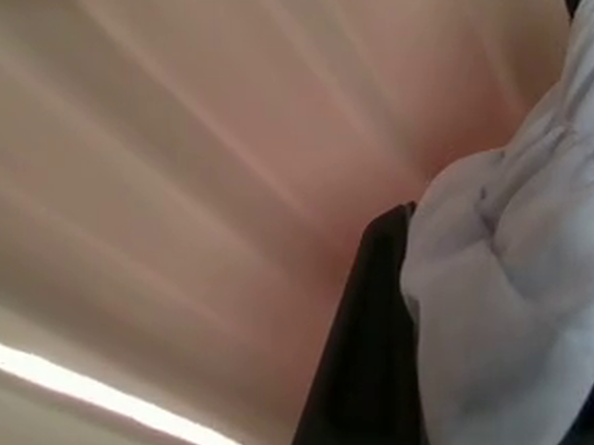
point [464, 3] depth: 822 millimetres.
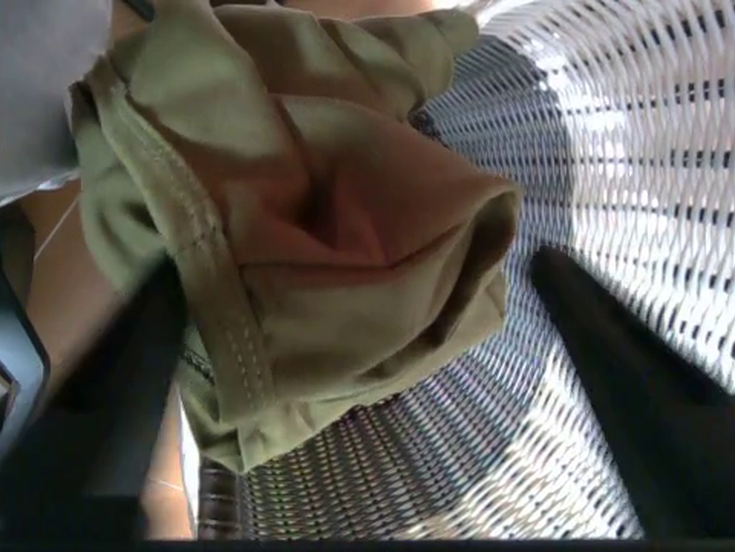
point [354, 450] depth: 529 millimetres.
